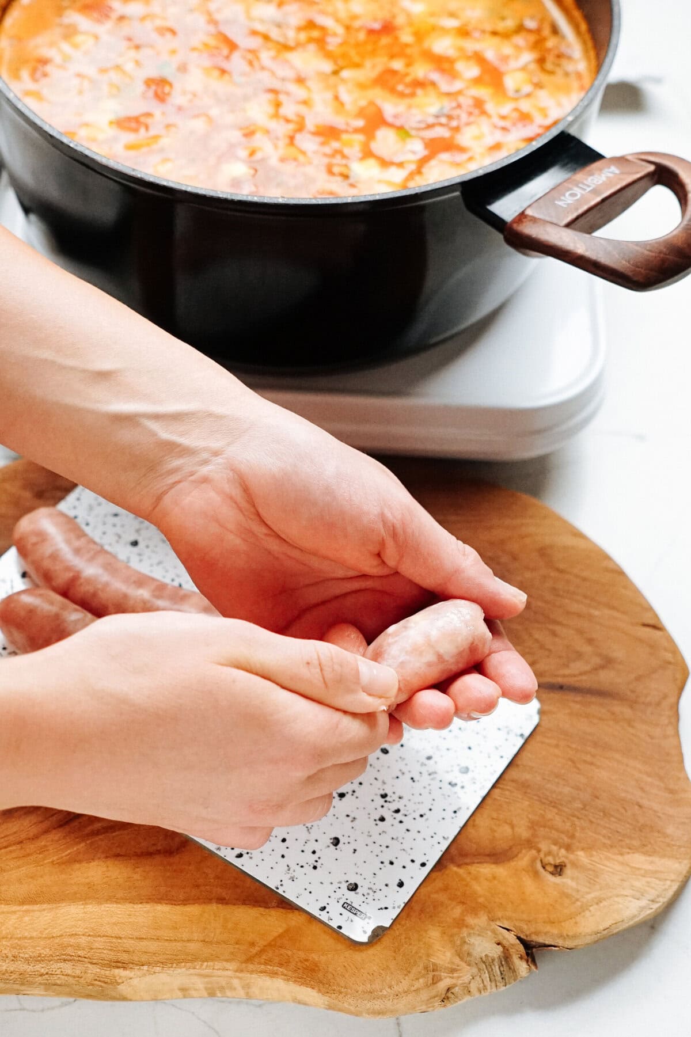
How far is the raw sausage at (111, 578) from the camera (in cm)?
115.3
